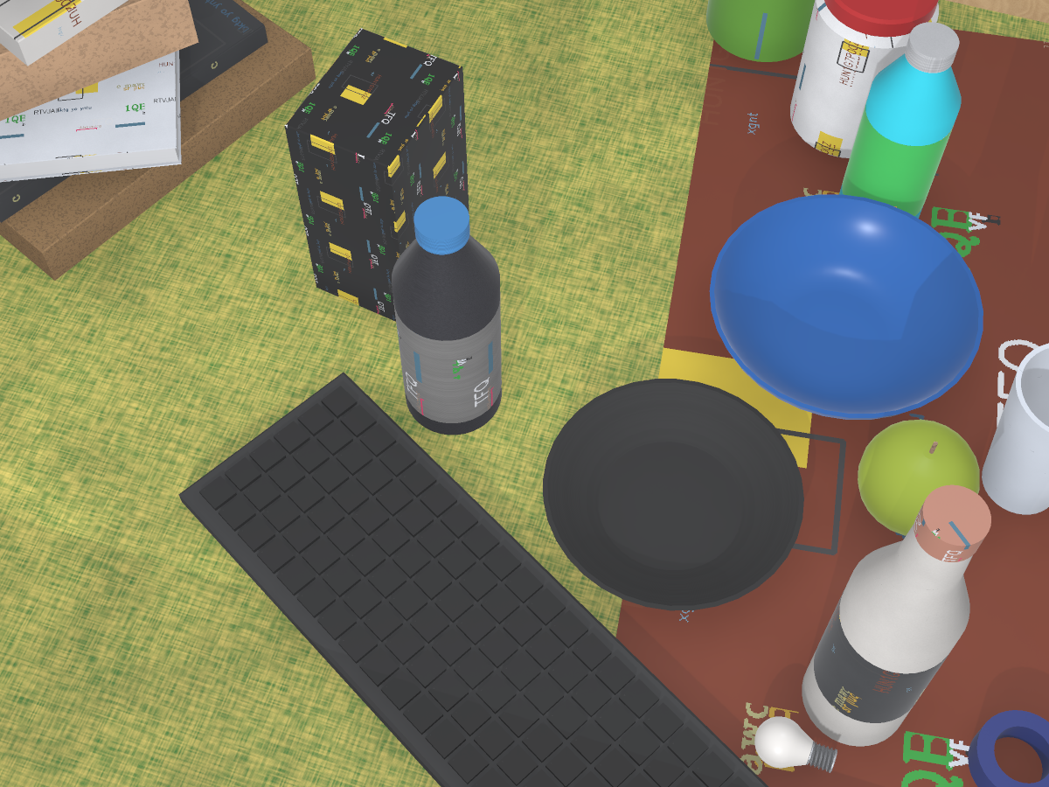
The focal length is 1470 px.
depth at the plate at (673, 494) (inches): 35.8
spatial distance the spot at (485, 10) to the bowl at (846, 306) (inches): 14.6
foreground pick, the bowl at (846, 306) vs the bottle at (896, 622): bottle
